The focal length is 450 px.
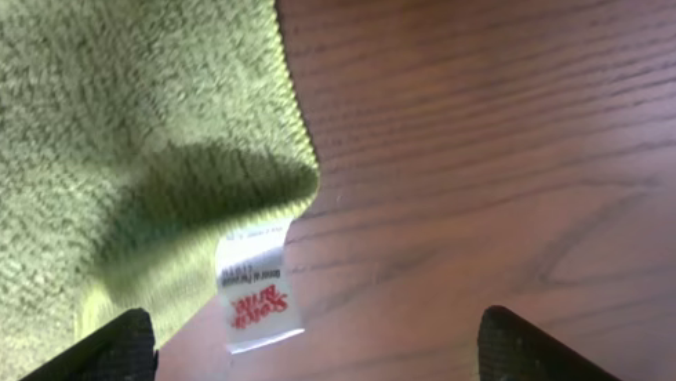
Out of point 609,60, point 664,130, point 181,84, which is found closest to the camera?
point 181,84

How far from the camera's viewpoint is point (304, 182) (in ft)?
0.44

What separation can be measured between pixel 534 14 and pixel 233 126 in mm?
86

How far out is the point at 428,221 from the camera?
0.513ft

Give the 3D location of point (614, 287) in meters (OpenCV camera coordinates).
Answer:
(0.122, 0.043, 0.206)

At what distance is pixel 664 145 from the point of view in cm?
16.2

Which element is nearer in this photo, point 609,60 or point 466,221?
point 609,60

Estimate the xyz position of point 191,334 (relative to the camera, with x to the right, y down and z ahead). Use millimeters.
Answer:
(-54, 53, 161)

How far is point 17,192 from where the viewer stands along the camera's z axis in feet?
0.37

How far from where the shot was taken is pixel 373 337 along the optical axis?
18.7 centimetres

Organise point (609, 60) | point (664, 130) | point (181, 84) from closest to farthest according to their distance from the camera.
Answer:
point (181, 84), point (609, 60), point (664, 130)

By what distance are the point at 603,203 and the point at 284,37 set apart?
0.14m

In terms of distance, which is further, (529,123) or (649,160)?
(649,160)

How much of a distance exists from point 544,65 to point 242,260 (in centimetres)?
10.9

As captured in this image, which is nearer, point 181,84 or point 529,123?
point 181,84

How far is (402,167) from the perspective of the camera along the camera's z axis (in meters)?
0.14

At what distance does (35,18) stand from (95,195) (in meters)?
0.05

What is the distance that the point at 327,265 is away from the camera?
0.515 feet

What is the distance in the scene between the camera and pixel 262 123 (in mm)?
120

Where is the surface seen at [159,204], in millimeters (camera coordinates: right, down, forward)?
(-52, 4, 127)

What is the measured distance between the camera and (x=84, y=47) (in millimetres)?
98

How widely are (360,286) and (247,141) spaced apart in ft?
0.24

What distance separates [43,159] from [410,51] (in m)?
0.10
